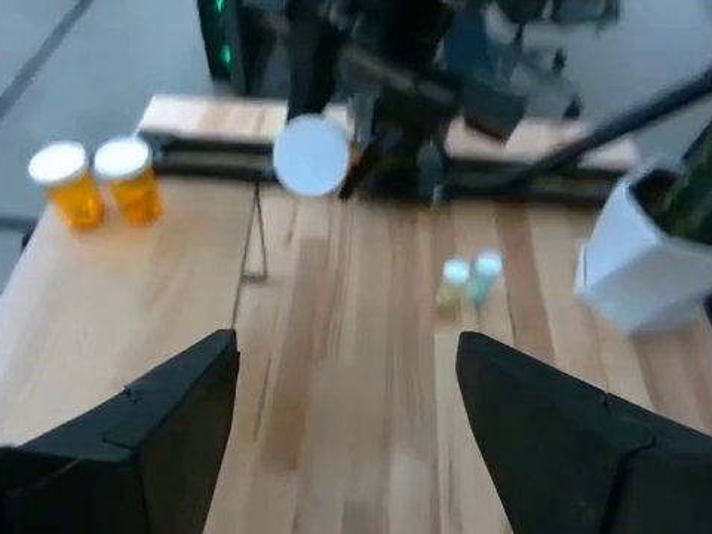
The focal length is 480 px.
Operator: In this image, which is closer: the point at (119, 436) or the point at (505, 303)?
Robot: The point at (119, 436)
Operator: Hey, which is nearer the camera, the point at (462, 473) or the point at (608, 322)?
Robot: The point at (462, 473)
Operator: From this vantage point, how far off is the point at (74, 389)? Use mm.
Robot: 328mm
